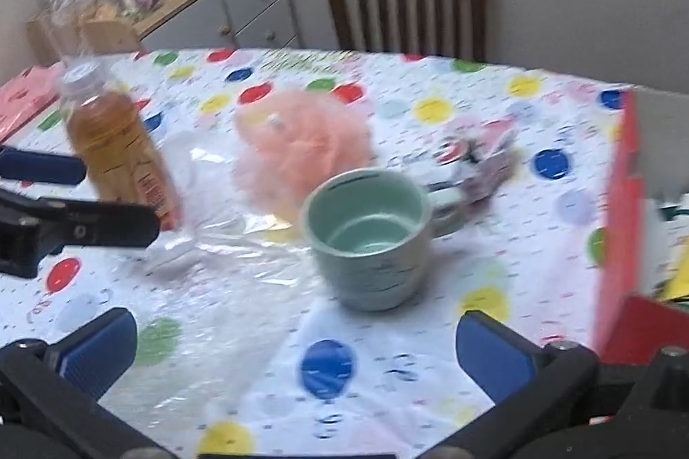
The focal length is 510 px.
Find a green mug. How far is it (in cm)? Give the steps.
Pixel: (372, 225)
Edge pixels: (317, 188), (429, 265)
Size in pixels = √((429 − 317)² + (265 − 188)²) = 136 px
Real size ≈ 9.8 cm
Depth = focal length × real size ÷ size in pixels = 510 × 9.8 ÷ 136 = 36.8 cm
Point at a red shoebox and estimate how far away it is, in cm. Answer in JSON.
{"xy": [679, 145], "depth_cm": 33.3}
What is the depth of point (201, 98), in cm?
69.2
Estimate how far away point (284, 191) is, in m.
0.424
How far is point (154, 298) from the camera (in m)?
0.426
